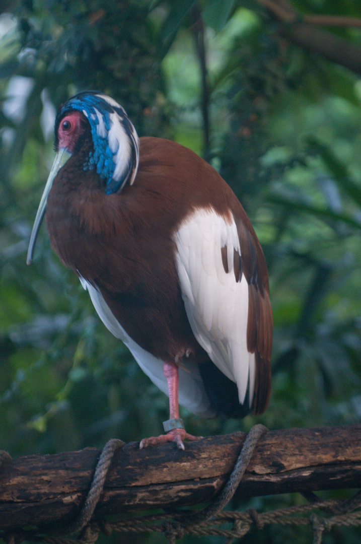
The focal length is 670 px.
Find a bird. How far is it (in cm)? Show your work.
Pixel: (160, 259)
Opposite edges: (70, 99), (247, 412)
Apparent size = √((247 - 70)² + (412 - 99)²) = 360 px
Physical size ≈ 44.0 cm
Depth = focal length × physical size / apparent size = 670 × 44.0 / 360 = 81.9 cm
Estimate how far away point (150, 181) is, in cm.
79.9
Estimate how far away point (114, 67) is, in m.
1.085
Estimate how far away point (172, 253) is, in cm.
80.5
